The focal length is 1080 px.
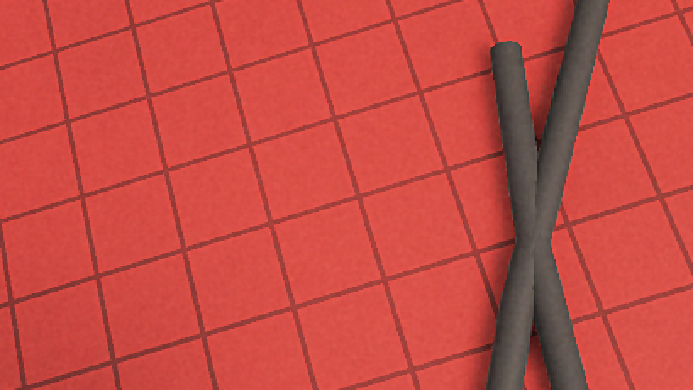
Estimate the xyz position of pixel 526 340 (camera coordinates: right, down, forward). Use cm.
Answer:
(2.6, 2.1, 15.9)

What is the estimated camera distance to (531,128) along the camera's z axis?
17.2 centimetres

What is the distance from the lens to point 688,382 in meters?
0.159

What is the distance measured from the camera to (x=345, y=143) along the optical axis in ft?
0.591

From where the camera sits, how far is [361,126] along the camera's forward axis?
18.1 cm

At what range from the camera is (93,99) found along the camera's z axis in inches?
7.46

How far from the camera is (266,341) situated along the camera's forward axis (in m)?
0.169

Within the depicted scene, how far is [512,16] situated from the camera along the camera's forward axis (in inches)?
7.30

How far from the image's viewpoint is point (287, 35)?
0.190m

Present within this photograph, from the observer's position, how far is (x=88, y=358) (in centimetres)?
17.1
